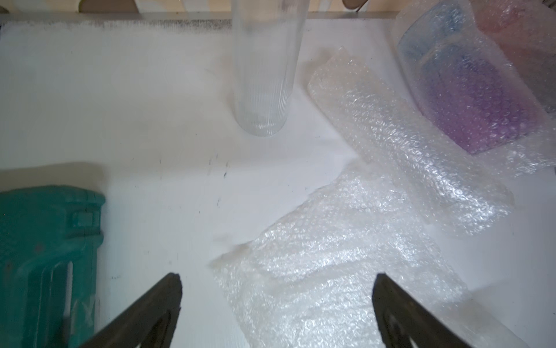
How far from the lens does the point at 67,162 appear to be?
0.27 metres

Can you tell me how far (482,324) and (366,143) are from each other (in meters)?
0.31

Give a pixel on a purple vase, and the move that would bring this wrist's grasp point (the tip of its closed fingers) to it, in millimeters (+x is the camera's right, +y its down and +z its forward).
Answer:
(469, 93), offset (312, -171, 218)

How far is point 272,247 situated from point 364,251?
140 mm

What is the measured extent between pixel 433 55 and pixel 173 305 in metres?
0.45

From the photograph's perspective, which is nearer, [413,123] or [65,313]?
[65,313]

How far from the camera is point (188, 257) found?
260mm

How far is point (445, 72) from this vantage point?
0.32 meters

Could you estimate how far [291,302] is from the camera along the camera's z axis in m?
0.26

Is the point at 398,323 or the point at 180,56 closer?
the point at 398,323

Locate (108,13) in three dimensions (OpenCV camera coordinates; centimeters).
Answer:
(-29.8, -26.4, 34.2)

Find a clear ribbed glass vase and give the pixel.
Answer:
(264, 76)

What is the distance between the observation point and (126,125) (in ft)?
0.96

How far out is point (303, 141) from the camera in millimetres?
322

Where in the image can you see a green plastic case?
[45,255]

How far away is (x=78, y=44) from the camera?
0.32 metres

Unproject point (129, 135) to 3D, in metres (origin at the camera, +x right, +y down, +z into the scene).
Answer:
(-0.220, -0.052, 0.289)

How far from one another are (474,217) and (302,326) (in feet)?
0.91

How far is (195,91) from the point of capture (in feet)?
1.05
